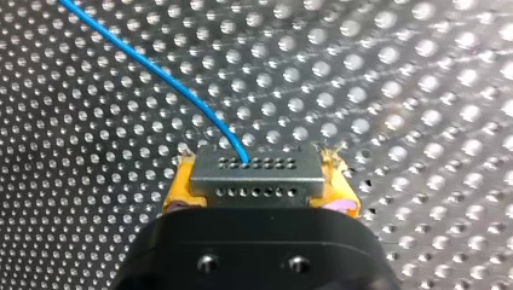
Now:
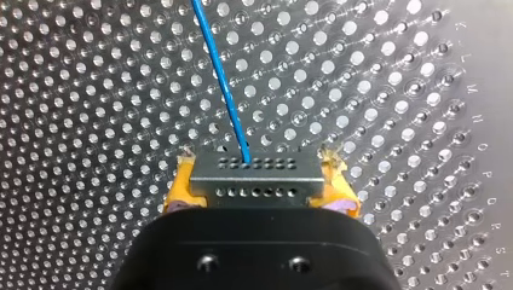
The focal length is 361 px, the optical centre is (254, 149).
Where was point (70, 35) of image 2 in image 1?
[287, 32]
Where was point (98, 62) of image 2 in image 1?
[315, 70]
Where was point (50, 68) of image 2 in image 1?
[243, 70]
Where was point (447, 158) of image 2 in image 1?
out of view
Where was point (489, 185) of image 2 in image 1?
out of view
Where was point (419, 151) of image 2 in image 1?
out of view
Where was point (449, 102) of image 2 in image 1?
out of view
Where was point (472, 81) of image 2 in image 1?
out of view
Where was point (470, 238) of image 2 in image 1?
out of view
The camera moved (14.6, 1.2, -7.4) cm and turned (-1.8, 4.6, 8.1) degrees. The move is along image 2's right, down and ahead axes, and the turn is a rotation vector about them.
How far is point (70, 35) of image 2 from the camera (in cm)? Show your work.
In image 1: (287, 32)
Lens distortion: small
With the camera's turn undone = (287, 32) rotated by (1.8, -4.6, -8.1) degrees = (240, 18)
Shift in x = 240 - 70 = 170 px
Pixels from centre = 240 - 254 = -14 px
Depth = (focal length * move right - pixels from centre * move ahead) / shift = (361 * 14.6 - (-14) * (-7.4)) / 170 = (5270.6 - 103.6) / 170 = 5167 / 170 = 30.4 cm
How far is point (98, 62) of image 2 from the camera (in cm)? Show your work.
In image 1: (315, 70)
Lens distortion: small
With the camera's turn undone = (315, 70) rotated by (1.8, -4.6, -8.1) degrees = (274, 53)
Shift in x = 274 - 98 = 176 px
Pixels from centre = 274 - 254 = 20 px
Depth = (focal length * move right - pixels from centre * move ahead) / shift = (361 * 14.6 - 20 * (-7.4)) / 176 = (5270.6 - (-148)) / 176 = 5418.6 / 176 = 30.8 cm
